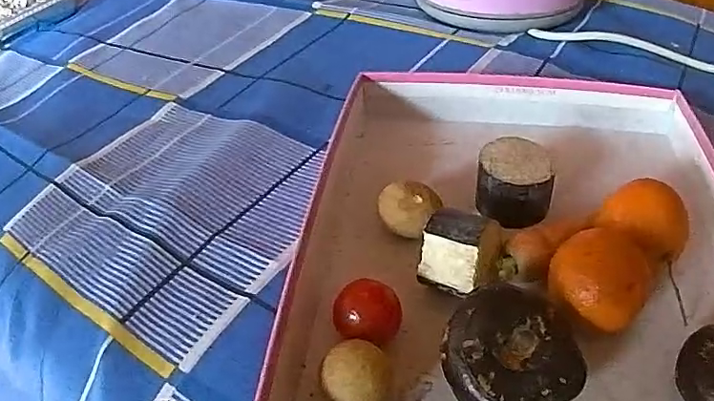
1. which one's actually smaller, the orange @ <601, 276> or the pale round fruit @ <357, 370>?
the pale round fruit
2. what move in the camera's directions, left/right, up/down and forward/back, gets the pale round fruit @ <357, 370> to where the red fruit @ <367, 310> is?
right: 0.1 cm, up: 1.7 cm, forward: 2.2 cm
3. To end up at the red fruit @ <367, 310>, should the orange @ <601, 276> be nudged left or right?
left
